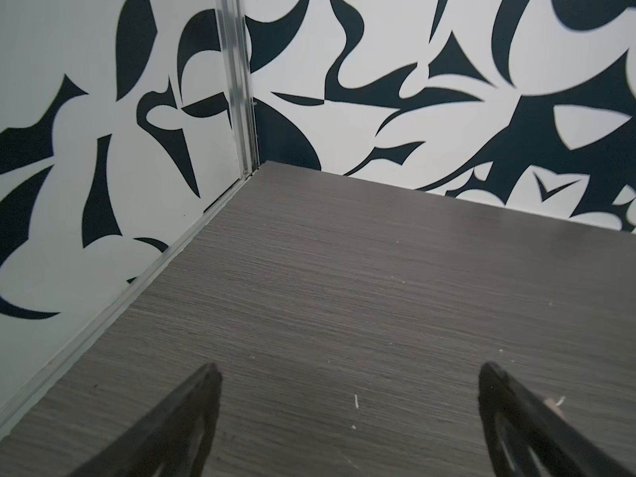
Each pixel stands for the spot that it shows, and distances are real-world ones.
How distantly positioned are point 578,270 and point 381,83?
413 mm

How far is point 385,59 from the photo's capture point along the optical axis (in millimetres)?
426

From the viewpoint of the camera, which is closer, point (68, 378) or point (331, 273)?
point (68, 378)

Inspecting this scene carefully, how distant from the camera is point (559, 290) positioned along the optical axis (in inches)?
12.72

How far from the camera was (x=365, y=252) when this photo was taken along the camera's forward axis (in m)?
0.368

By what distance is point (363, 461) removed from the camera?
20.2cm

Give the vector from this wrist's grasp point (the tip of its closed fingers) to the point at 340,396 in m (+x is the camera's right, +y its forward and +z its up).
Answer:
(0.011, 0.139, -0.080)

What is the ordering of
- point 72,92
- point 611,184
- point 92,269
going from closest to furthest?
1. point 72,92
2. point 92,269
3. point 611,184

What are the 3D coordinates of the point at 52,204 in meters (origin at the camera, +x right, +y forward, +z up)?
(-0.252, 0.286, 0.032)

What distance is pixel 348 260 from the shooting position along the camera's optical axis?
35.5cm

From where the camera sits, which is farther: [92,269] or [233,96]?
[233,96]

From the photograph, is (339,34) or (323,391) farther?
(339,34)

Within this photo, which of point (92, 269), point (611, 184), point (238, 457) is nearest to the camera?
point (238, 457)

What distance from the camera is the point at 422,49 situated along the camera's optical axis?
404 mm

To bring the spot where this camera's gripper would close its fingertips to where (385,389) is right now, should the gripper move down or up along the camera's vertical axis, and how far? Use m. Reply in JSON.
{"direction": "down", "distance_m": 0.078}

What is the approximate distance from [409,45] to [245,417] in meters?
0.506

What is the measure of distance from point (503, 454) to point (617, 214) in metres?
0.641

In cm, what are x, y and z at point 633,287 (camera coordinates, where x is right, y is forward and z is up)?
(44.3, 32.9, -6.5)

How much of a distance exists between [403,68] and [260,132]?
301mm

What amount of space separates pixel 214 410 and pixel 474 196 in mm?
557

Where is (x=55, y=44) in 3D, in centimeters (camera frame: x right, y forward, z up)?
(-23.3, 26.1, 16.3)

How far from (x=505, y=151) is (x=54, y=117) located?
2.010 ft

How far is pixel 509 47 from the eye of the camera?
0.369 m

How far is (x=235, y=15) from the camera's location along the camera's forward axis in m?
0.441

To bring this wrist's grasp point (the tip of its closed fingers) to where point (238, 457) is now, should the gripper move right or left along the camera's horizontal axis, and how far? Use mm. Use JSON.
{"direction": "left", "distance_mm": 66}

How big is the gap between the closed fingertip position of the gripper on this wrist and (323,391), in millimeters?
161

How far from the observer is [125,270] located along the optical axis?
379 mm
